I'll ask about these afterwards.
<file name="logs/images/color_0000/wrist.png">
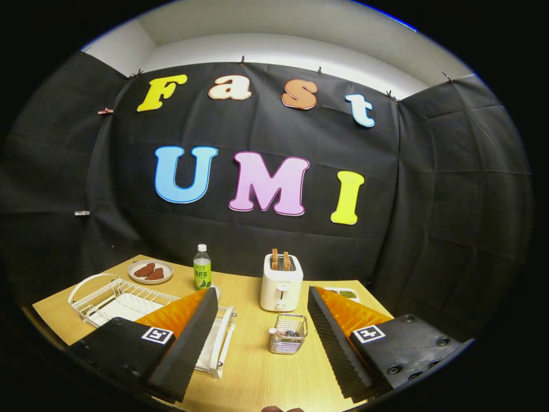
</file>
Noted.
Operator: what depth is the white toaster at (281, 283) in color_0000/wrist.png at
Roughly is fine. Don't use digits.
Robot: Fifty centimetres.
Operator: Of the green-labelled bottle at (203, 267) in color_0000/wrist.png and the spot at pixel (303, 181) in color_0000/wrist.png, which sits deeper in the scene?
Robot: The spot at pixel (303, 181) in color_0000/wrist.png.
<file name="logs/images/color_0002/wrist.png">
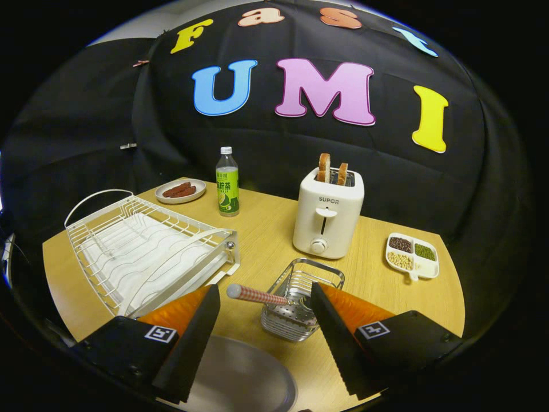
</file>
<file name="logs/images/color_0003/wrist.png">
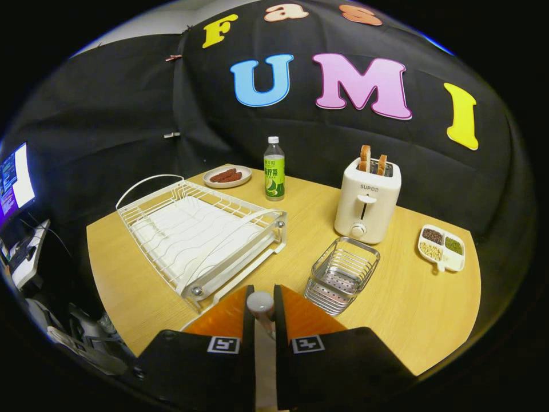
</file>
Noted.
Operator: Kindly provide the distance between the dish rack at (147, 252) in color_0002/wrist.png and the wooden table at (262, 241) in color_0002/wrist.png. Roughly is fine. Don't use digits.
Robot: Twenty-seven centimetres.
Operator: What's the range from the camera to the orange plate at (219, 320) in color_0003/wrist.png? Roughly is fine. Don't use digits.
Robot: Eight centimetres.
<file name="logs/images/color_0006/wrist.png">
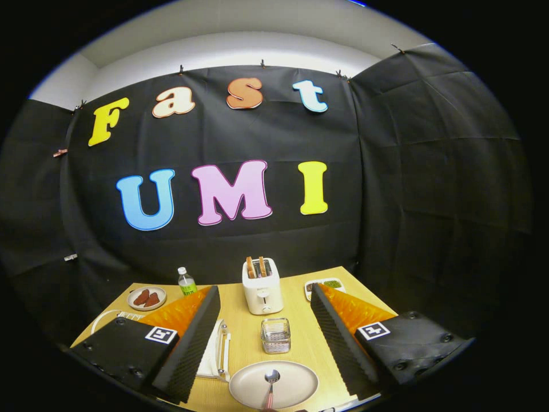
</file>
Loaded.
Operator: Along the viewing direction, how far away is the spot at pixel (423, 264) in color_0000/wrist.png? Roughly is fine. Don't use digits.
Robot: Seventy centimetres.
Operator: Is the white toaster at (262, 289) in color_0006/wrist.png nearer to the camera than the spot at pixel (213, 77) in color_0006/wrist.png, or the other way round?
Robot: The white toaster at (262, 289) in color_0006/wrist.png.
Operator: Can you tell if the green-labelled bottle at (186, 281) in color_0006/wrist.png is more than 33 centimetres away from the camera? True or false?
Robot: True.
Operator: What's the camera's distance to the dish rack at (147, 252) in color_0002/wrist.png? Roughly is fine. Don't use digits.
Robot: Thirty-three centimetres.
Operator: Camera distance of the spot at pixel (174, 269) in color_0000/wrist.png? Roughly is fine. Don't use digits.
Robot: Sixty-nine centimetres.
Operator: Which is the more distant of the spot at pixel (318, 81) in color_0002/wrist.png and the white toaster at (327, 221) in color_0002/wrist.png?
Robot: The spot at pixel (318, 81) in color_0002/wrist.png.
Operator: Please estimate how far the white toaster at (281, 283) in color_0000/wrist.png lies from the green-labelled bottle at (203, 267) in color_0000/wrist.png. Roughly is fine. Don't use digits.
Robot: Twenty-six centimetres.
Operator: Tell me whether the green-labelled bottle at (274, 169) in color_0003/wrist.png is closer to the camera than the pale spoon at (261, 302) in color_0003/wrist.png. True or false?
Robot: False.
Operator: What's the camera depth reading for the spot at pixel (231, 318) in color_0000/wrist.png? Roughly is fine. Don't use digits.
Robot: Thirty-nine centimetres.
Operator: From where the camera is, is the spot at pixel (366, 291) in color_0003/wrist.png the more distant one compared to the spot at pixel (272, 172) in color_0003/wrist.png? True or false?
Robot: False.
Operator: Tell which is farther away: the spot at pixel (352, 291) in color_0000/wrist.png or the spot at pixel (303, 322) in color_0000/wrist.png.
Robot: The spot at pixel (352, 291) in color_0000/wrist.png.
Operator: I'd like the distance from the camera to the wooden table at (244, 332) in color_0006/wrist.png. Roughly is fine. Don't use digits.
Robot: Forty-six centimetres.
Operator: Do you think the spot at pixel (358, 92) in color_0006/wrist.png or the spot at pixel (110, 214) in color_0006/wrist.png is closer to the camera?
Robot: The spot at pixel (110, 214) in color_0006/wrist.png.
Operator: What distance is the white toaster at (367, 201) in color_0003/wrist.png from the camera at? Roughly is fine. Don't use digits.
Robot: Thirty-one centimetres.
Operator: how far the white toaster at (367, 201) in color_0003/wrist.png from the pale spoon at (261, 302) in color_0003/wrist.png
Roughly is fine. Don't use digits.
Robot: Twenty-nine centimetres.
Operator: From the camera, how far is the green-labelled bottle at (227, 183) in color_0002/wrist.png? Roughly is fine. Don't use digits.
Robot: Forty-six centimetres.
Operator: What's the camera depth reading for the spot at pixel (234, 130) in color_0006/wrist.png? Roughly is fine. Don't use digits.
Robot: Eighty-two centimetres.
